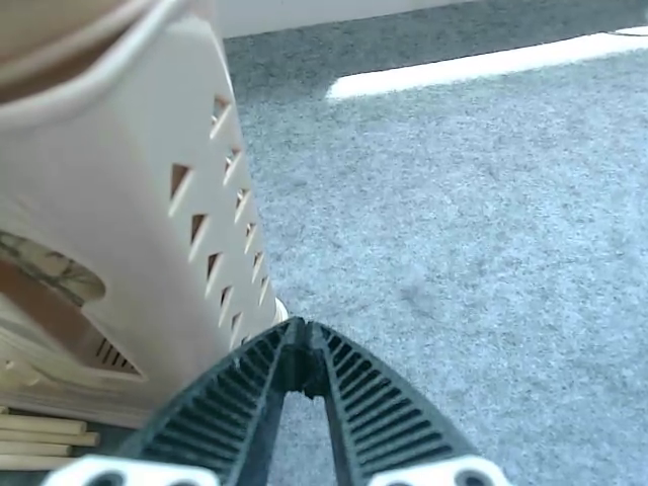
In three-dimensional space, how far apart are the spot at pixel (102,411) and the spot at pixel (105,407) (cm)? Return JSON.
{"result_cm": 0.5}

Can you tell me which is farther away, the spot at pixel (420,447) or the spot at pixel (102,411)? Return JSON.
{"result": "spot at pixel (102,411)"}

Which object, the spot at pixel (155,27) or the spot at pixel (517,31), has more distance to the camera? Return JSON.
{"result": "spot at pixel (517,31)"}

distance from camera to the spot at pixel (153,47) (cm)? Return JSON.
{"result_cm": 8.2}

